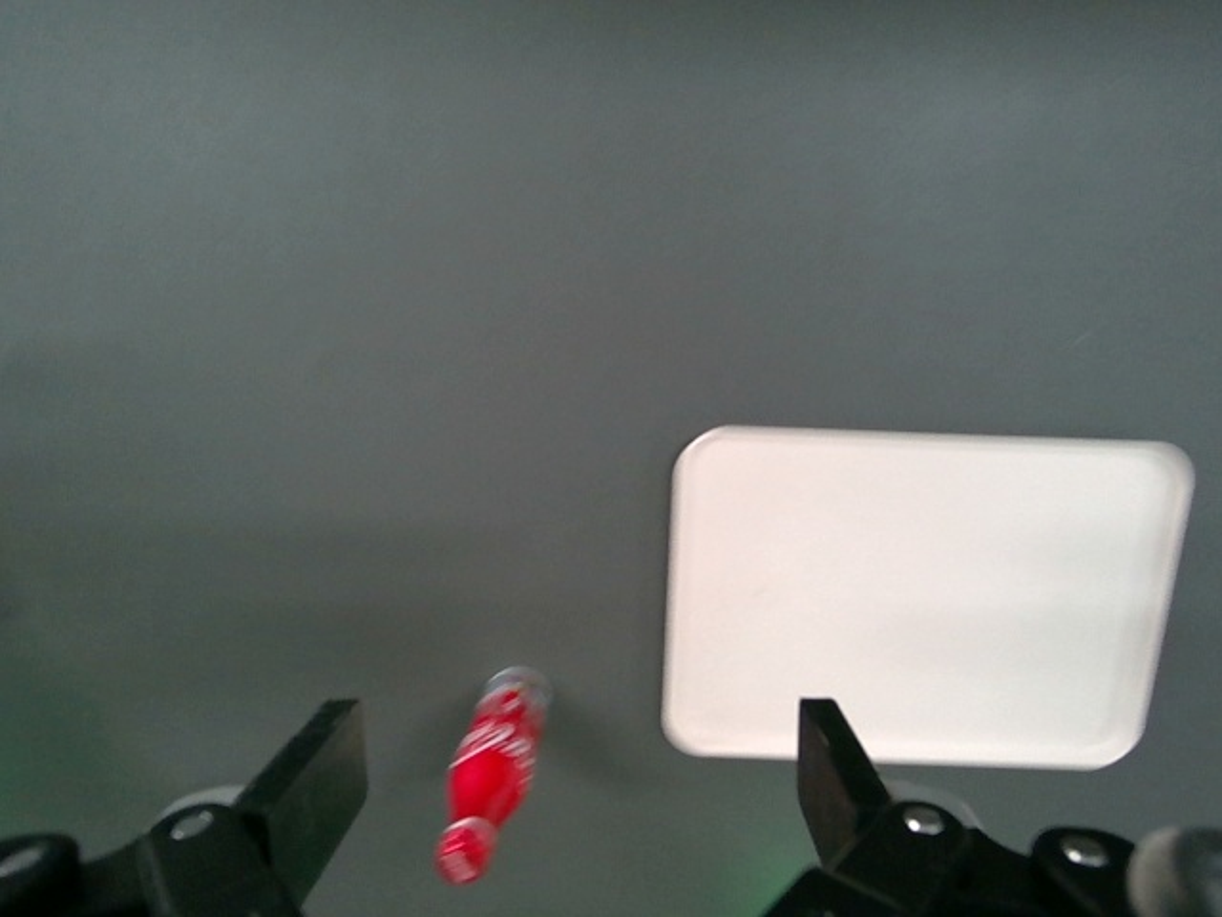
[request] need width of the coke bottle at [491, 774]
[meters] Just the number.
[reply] 0.054
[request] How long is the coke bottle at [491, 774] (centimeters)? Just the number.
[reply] 16.8
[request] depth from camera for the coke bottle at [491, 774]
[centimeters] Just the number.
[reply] 49.5
